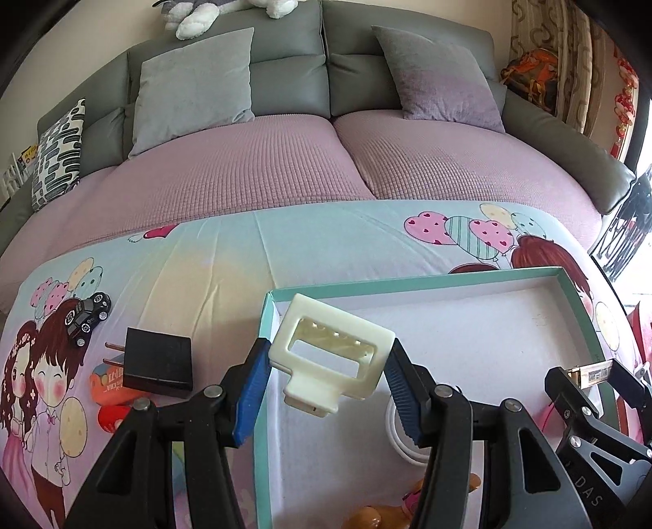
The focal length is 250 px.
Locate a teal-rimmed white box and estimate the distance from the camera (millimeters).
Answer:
(407, 285), 176 millimeters

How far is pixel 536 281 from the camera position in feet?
0.606

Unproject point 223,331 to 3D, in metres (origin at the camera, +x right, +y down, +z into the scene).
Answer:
(-0.080, 0.040, 0.184)

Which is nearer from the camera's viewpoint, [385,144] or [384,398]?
[384,398]

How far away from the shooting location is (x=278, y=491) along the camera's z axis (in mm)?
110

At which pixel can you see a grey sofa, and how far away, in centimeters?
(285, 94), 61.5 centimeters

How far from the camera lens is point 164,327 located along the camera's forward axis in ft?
0.603

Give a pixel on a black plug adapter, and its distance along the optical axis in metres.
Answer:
(159,361), 0.134 metres

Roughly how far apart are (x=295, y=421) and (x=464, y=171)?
1.461 ft

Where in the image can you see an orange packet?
(109, 386)

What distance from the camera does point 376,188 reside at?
1.244 ft

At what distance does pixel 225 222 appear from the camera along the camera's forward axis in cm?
27.3

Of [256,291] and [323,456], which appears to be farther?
[256,291]

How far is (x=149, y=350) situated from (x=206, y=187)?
0.293m

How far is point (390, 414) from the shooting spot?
12.5 cm

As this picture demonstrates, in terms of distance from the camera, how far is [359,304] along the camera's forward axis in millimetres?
183

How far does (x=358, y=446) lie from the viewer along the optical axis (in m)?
0.129

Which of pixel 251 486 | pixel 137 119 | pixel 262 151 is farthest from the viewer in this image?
pixel 137 119

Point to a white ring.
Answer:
(397,431)

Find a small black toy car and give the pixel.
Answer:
[87, 318]

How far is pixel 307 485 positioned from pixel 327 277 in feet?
0.530

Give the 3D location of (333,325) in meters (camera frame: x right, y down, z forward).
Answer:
(0.004, 0.020, 0.111)

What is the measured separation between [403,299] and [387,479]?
0.426 ft
